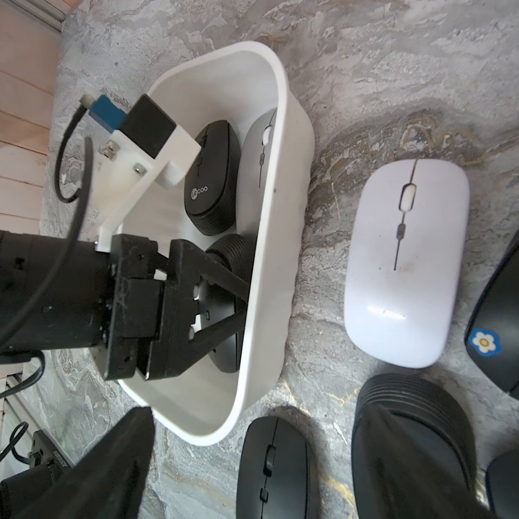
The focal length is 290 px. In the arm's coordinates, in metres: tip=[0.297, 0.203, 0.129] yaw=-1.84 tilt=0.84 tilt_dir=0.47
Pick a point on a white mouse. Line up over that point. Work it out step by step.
White mouse: pixel (405, 260)
Spot straight below the gripper: (370, 359)
Gap right in the image ≈ 0.029 m
Gap up in the image ≈ 0.057 m
Image right, in the arm's axes = (cos(yaw), sin(yaw)) = (cos(-1.84), sin(-1.84)) = (-0.266, -0.964)
Image up, in the arm's axes = (-sin(yaw), cos(yaw)) = (0.964, -0.266)
Move = gap right · image right + gap up · image up = 0.029 · (-0.266, -0.964) + 0.057 · (0.964, -0.266) = (0.047, -0.043) m
New position = tip + move = (0.297, 0.203) + (0.047, -0.043) = (0.344, 0.160) m
Distance to move = √(0.047² + (-0.043)²) = 0.064 m
Lined up already (within 0.02 m)? 0.064 ≥ 0.02, so no
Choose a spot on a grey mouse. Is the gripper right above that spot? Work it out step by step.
Grey mouse: pixel (257, 162)
Spot straight below the gripper: (370, 359)
Gap right in the image ≈ -0.069 m
Gap up in the image ≈ 0.131 m
Image right, in the arm's axes = (cos(yaw), sin(yaw)) = (cos(-1.84), sin(-1.84)) = (-0.266, -0.964)
Image up, in the arm's axes = (-sin(yaw), cos(yaw)) = (0.964, -0.266)
Move = gap right · image right + gap up · image up = -0.069 · (-0.266, -0.964) + 0.131 · (0.964, -0.266) = (0.145, 0.032) m
New position = tip + move = (0.297, 0.203) + (0.145, 0.032) = (0.442, 0.235) m
Distance to move = √(0.145² + 0.032²) = 0.148 m
Lined up (within 0.02 m)? 0.148 ≥ 0.02, so no
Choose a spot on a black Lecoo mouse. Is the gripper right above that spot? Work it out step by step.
Black Lecoo mouse: pixel (213, 180)
Spot straight below the gripper: (370, 359)
Gap right in the image ≈ -0.113 m
Gap up in the image ≈ 0.127 m
Image right, in the arm's axes = (cos(yaw), sin(yaw)) = (cos(-1.84), sin(-1.84)) = (-0.266, -0.964)
Image up, in the arm's axes = (-sin(yaw), cos(yaw)) = (0.964, -0.266)
Move = gap right · image right + gap up · image up = -0.113 · (-0.266, -0.964) + 0.127 · (0.964, -0.266) = (0.152, 0.075) m
New position = tip + move = (0.297, 0.203) + (0.152, 0.075) = (0.449, 0.278) m
Distance to move = √(0.152² + 0.075²) = 0.169 m
Lined up (within 0.02 m)? 0.169 ≥ 0.02, so no
